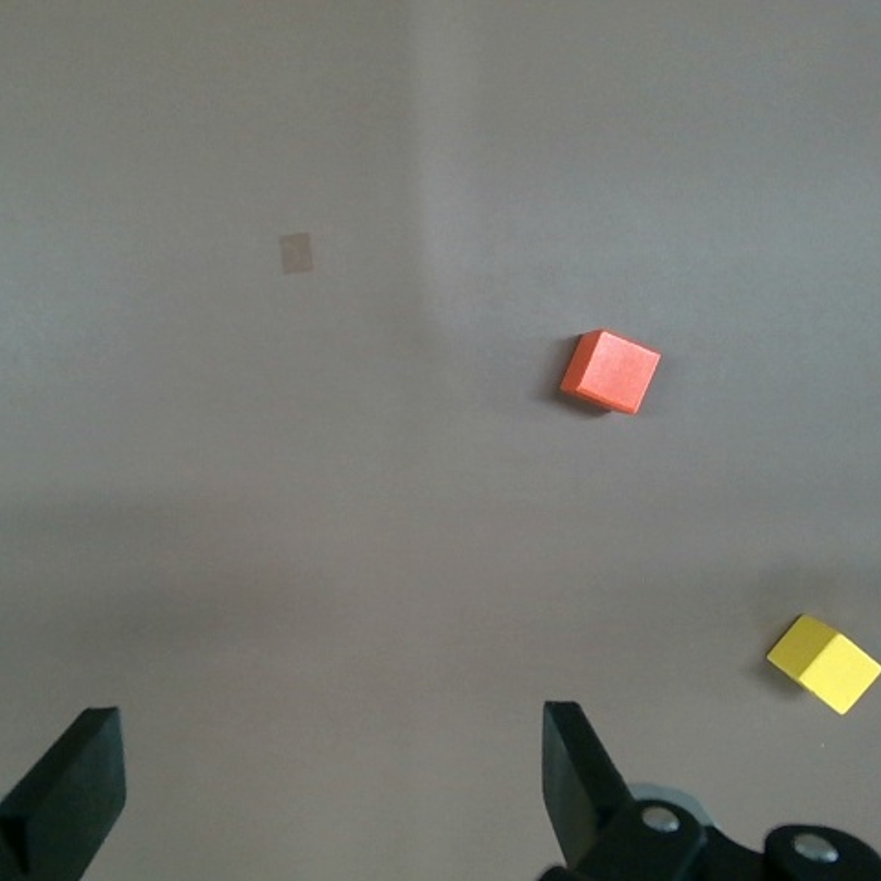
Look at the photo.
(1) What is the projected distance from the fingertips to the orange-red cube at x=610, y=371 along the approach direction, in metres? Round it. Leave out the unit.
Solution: 0.37
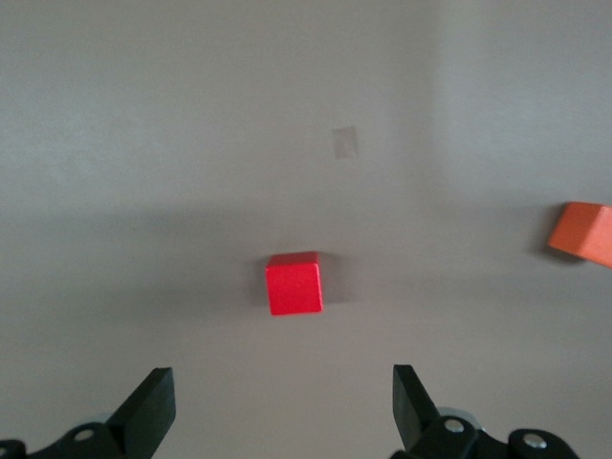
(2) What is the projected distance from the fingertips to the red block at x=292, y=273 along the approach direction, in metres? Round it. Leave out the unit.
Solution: 0.18
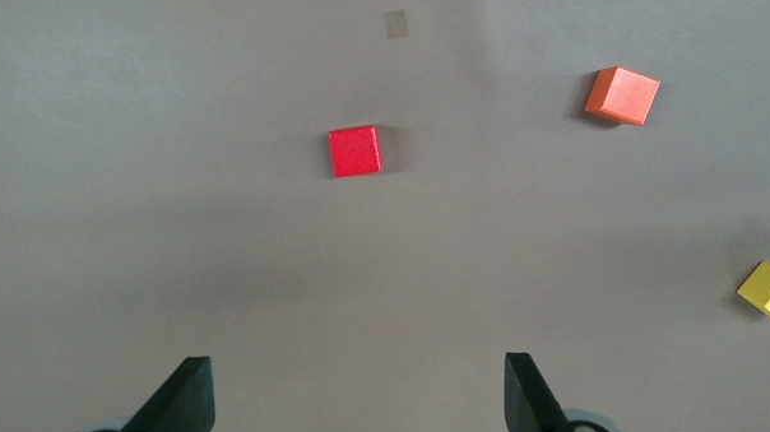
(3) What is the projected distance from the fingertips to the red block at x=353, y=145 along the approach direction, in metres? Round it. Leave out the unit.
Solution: 0.37
